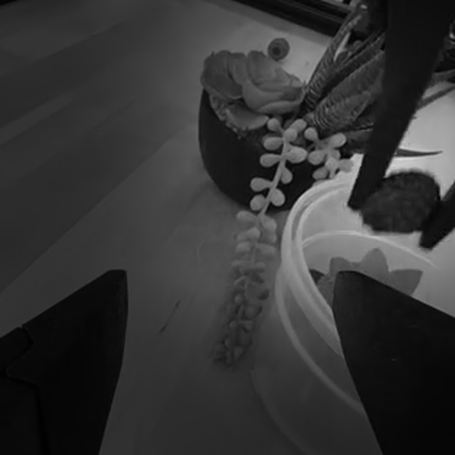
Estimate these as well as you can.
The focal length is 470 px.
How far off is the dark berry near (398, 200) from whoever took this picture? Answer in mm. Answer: 164 mm
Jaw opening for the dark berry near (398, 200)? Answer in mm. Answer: 19 mm
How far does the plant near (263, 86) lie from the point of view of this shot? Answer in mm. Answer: 273 mm
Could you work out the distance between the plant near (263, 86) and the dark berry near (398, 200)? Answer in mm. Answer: 132 mm
